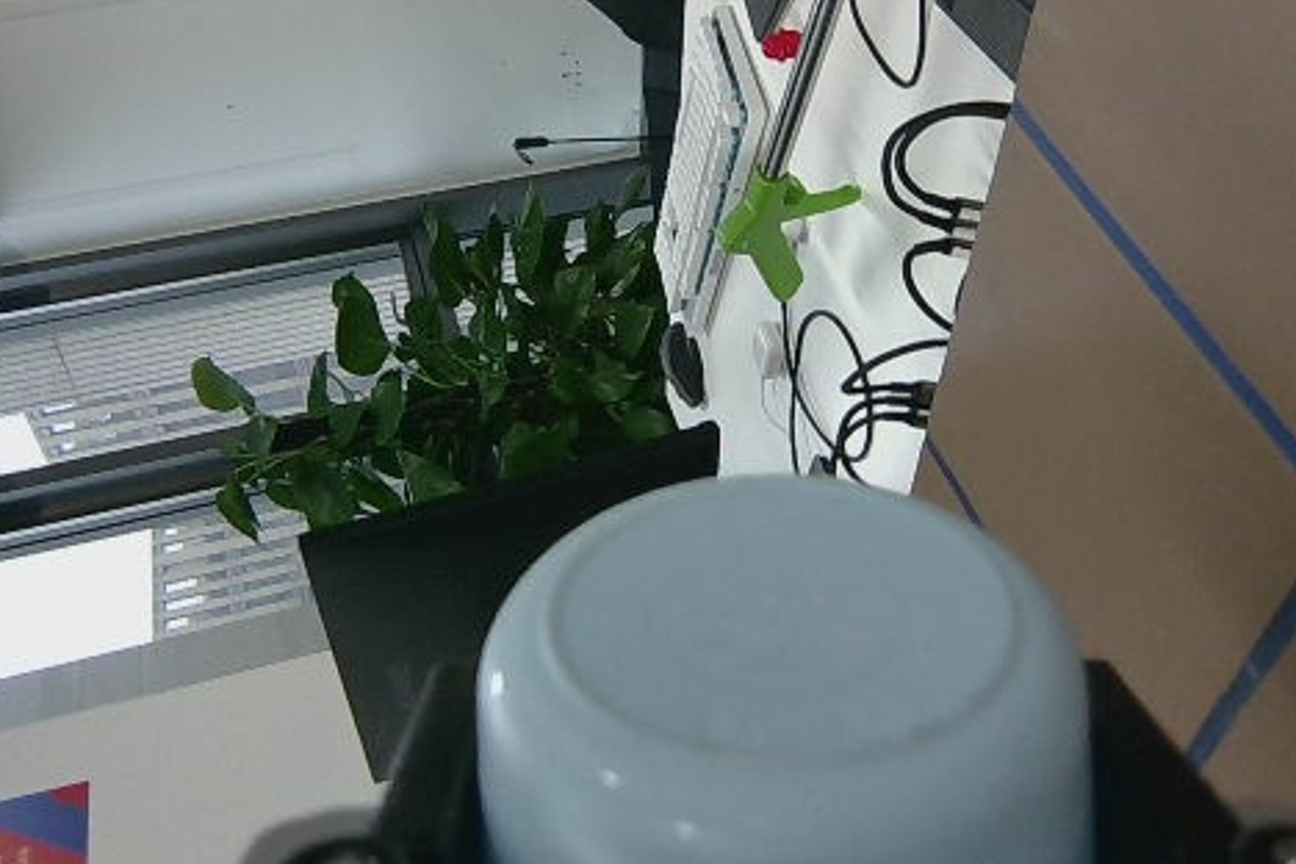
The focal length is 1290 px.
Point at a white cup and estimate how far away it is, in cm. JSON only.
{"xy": [785, 699], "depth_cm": 11.1}
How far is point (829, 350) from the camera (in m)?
1.109
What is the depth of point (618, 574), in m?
0.127
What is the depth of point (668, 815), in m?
0.103
